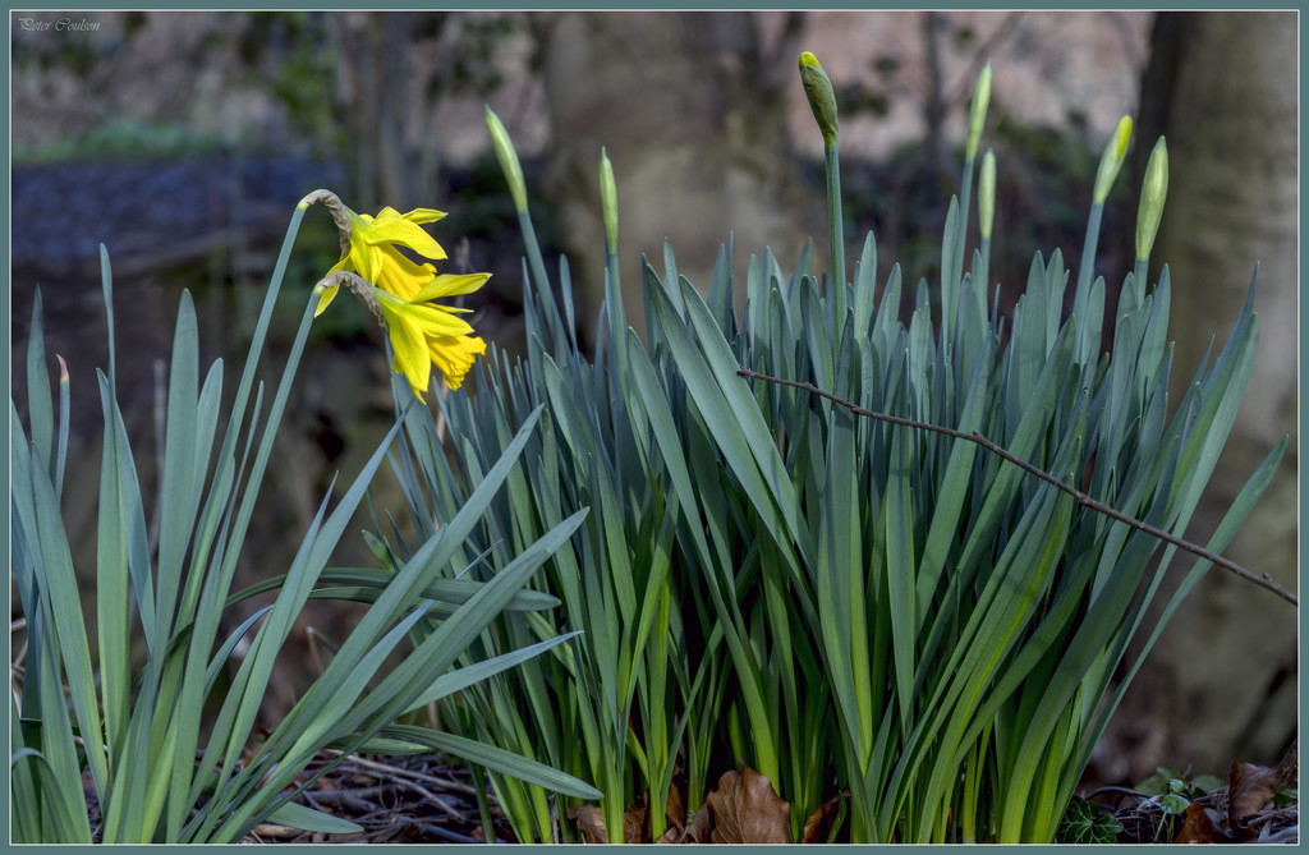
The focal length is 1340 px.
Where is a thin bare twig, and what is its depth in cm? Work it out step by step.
Position in the image: (1047, 478)
Endpoints: (745, 368), (1299, 600)
Apparent size = sqrt((1299 - 745)**2 + (600 - 368)**2) = 601 px
Physical size ~ 33.0 cm
Distance from the camera = focal length * physical size / apparent size = 1340 * 33.0 / 601 = 73.6 cm
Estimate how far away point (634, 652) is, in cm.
83.7
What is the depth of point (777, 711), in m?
0.851
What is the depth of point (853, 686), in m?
0.793
